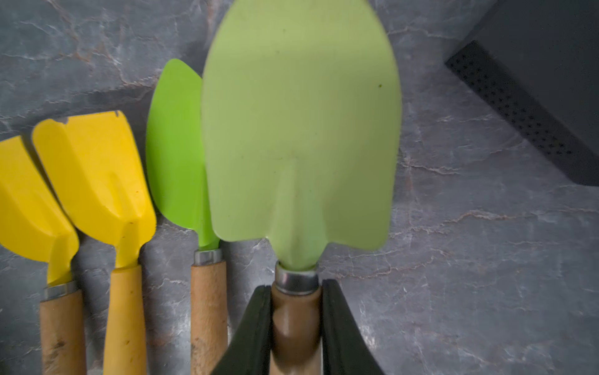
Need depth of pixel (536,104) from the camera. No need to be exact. About 10 cm
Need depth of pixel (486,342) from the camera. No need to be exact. About 13 cm
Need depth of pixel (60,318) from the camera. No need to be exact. About 15 cm
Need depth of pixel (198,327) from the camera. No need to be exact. About 13 cm
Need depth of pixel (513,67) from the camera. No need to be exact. About 10 cm
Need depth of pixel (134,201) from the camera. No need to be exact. About 15 cm
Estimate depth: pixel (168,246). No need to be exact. About 16 cm
